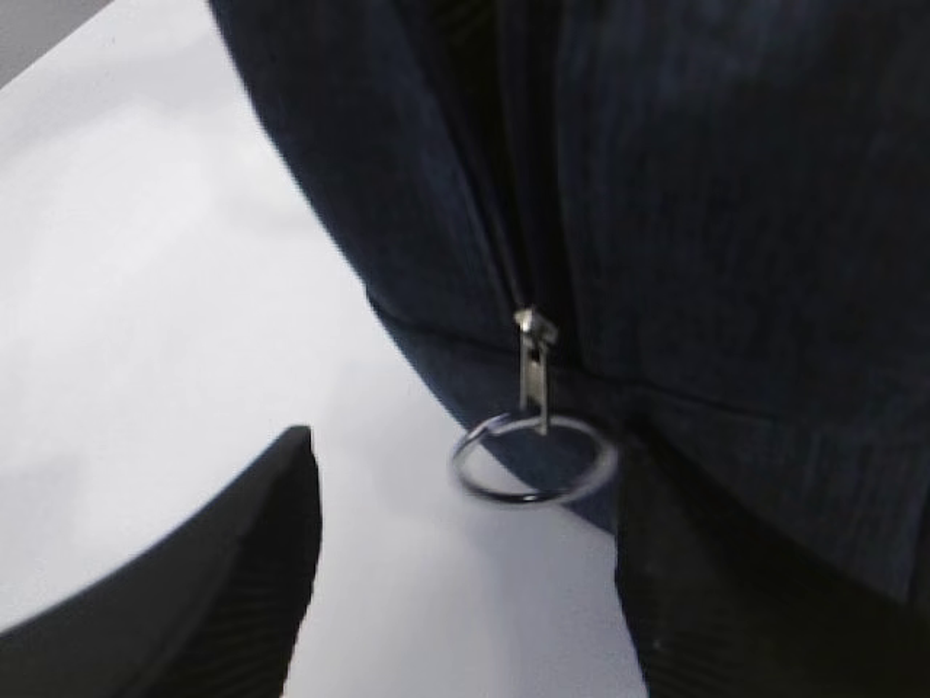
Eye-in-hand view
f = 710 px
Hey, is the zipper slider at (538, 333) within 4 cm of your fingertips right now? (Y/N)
Y.
